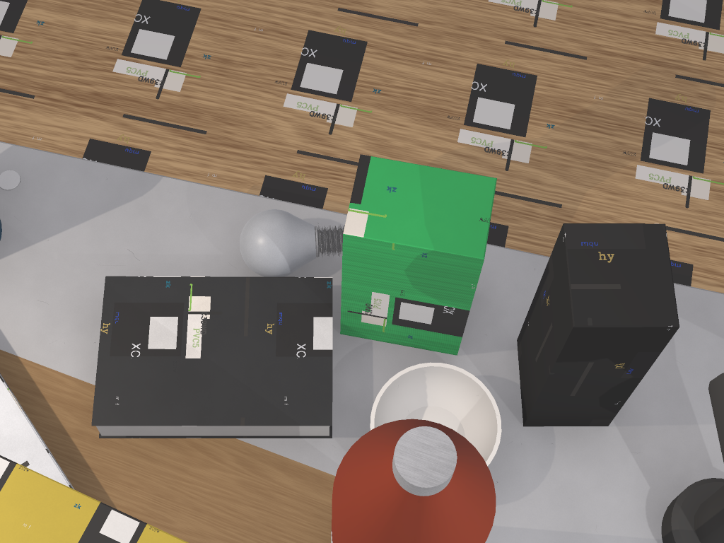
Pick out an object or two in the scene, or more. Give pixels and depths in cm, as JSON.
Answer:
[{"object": "book", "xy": [215, 358], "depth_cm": 87.0}, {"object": "bulb", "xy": [285, 242], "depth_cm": 89.1}]

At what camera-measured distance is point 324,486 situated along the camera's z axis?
0.86m

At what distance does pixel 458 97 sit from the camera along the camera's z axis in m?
1.80

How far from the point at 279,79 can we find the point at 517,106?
0.37m

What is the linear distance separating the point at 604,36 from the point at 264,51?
541 millimetres

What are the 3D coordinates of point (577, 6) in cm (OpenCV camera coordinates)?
(34.8, -42.8, 188.0)

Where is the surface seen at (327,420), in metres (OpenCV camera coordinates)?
(-0.025, 0.109, 0.852)

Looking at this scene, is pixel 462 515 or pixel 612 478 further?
pixel 612 478

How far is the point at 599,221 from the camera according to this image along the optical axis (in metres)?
1.71

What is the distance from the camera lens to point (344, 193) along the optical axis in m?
1.72

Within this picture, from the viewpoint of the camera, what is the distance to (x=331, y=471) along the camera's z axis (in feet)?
2.85

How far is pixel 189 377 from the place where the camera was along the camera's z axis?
86.3cm

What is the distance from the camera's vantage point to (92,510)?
0.65m

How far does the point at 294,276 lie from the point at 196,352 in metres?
0.11

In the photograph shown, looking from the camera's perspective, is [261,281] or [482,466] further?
[261,281]

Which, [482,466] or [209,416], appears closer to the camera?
[482,466]

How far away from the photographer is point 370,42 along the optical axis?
183.8cm

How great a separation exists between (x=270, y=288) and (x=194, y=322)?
63mm
